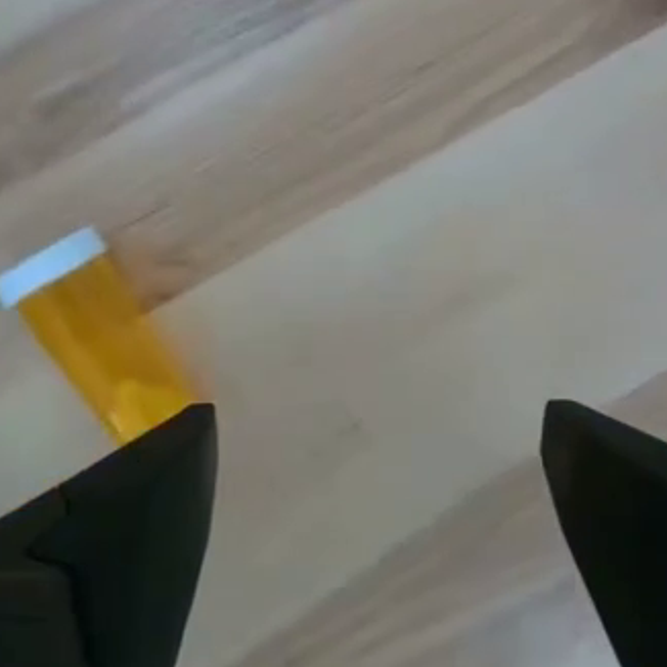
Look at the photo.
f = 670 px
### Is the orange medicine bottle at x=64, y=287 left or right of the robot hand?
Left

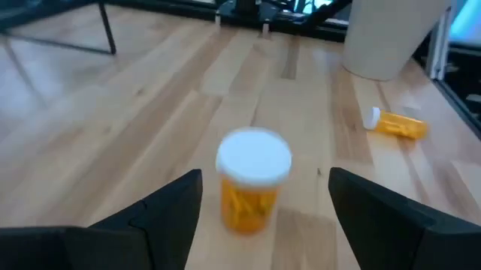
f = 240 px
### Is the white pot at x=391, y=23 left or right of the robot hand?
Right

